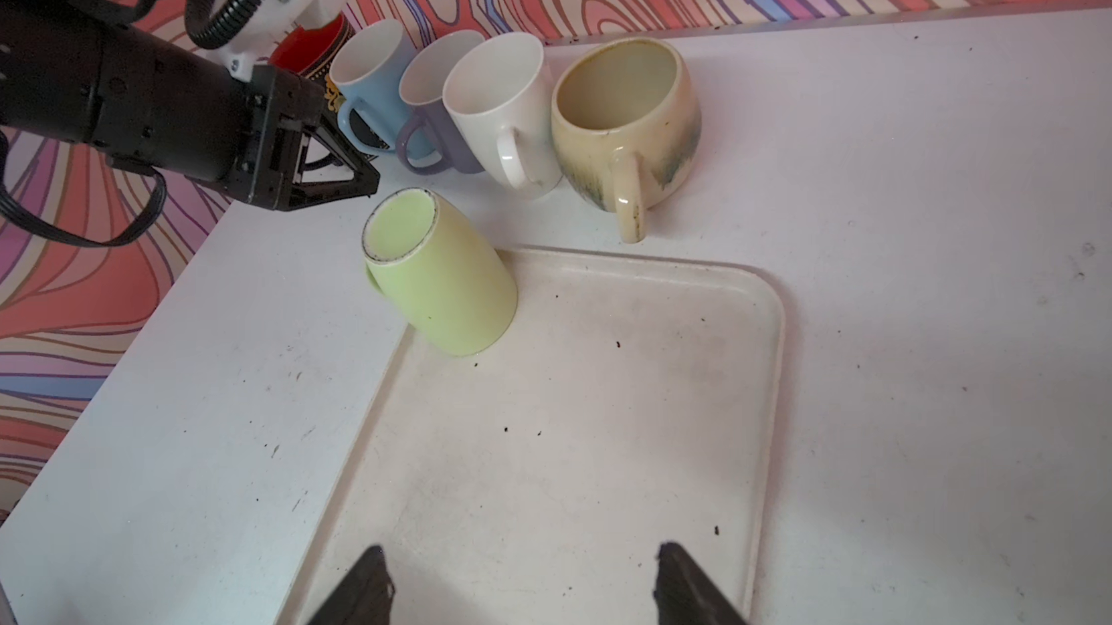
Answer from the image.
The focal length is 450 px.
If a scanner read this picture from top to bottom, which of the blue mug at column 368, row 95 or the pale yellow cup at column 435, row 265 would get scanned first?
the blue mug
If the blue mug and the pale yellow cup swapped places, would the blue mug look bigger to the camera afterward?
yes
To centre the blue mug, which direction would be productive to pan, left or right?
left
